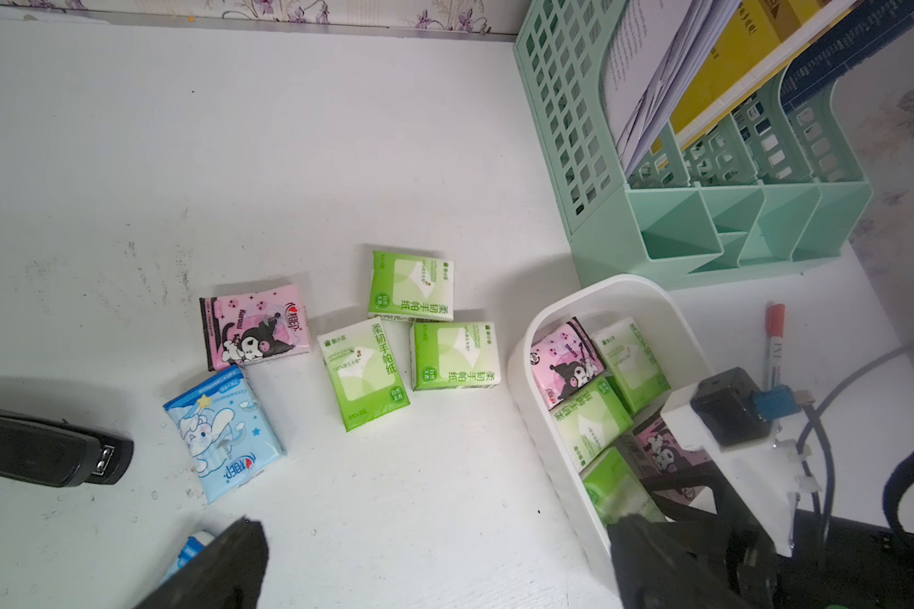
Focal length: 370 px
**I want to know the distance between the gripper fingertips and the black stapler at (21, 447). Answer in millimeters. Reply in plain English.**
Measured at the fingertips, my distance to the black stapler at (21, 447) is 283 mm.

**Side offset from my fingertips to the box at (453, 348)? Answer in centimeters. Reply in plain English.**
The lateral move that lines the hand up with the box at (453, 348) is 1.0 cm right.

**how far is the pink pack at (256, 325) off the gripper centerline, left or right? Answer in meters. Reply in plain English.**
Lining my fingers up with the pink pack at (256, 325) takes a sideways move of 0.142 m left.

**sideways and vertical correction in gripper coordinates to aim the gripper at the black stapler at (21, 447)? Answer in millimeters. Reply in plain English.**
To line the gripper up with the black stapler at (21, 447) in its own frame, it should move 252 mm left and 74 mm down.

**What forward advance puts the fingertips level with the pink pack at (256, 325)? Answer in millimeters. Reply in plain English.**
Projected onto the approach axis, the distance from the fingertips to the pink pack at (256, 325) comes to 190 mm.

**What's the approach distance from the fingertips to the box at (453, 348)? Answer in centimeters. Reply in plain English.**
Along the tool axis, the box at (453, 348) sits beyond the tool tip by 20.7 cm.

